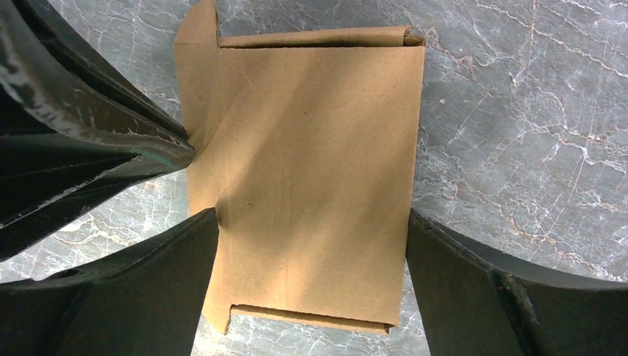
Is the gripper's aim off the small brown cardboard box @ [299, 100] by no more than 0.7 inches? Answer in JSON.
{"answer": false}

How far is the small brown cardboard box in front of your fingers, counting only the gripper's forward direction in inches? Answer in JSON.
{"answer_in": 1.1}

